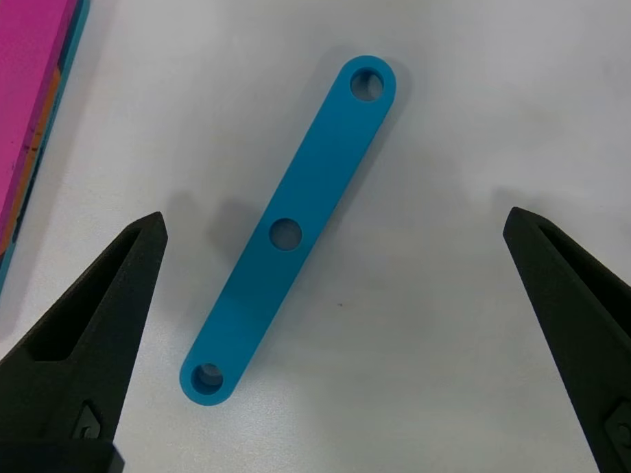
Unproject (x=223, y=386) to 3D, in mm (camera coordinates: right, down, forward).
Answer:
(-29, 46, 136)

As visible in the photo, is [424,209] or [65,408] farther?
[424,209]

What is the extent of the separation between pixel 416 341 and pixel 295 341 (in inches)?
1.56

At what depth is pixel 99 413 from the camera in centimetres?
8.2

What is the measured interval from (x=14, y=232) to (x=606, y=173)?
0.19m

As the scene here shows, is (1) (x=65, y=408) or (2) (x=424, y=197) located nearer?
(1) (x=65, y=408)

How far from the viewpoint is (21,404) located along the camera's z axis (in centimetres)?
6.7

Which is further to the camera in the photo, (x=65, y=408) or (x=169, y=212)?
(x=169, y=212)

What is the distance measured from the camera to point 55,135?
0.14 metres

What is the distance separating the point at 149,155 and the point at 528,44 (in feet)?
0.42

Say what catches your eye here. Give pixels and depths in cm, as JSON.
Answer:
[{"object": "short blue strip", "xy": [289, 228], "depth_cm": 14.0}]

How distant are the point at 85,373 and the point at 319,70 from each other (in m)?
0.11

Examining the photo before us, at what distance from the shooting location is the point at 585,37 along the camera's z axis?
146 millimetres

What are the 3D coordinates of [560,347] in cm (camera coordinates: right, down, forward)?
(5.4, 2.5, 10.0)

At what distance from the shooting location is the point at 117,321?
9.1cm

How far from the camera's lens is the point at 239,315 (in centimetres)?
13.5

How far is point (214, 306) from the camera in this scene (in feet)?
0.44

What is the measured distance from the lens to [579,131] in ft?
0.48
